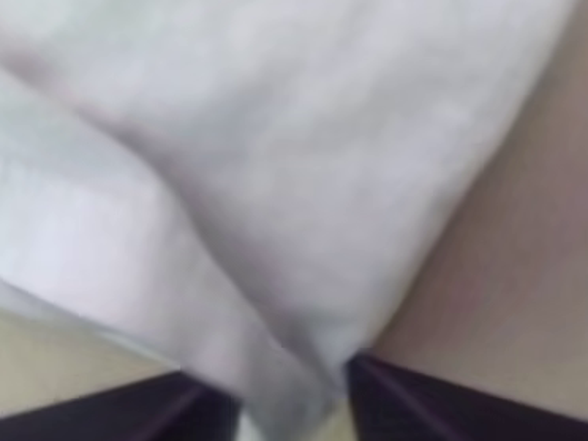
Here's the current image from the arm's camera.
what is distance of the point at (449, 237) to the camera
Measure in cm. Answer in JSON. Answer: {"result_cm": 10.5}
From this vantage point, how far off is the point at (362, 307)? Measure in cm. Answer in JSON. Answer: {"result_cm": 10.8}
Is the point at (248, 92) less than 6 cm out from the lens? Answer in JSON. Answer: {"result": false}
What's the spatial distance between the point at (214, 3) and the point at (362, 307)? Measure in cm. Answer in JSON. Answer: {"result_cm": 6.4}
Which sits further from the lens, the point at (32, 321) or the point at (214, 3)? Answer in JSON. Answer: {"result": "point at (32, 321)"}
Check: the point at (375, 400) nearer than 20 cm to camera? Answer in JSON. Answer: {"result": true}
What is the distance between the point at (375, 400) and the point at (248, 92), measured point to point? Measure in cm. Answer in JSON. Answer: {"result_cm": 5.6}
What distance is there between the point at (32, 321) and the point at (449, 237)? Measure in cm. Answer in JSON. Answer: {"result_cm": 9.2}
